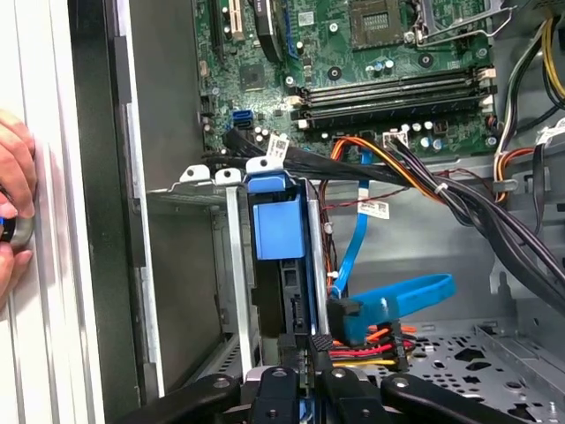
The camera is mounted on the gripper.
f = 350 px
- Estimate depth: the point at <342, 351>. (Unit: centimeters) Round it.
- 16 cm
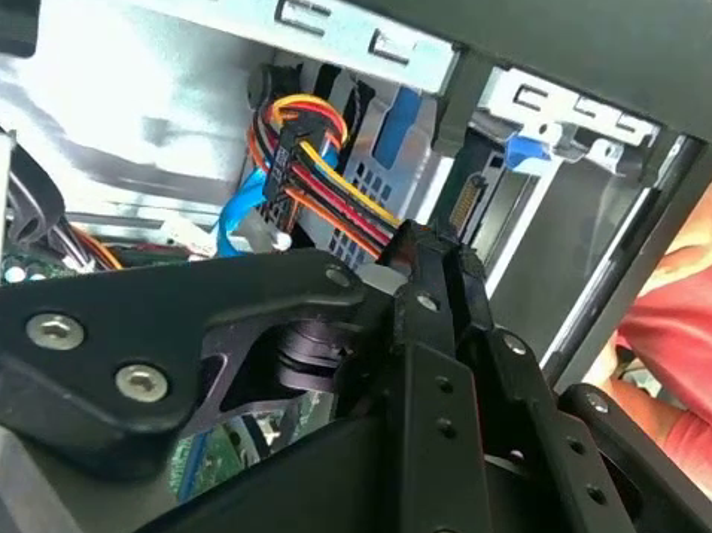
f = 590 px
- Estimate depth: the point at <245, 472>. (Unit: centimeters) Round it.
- 7 cm
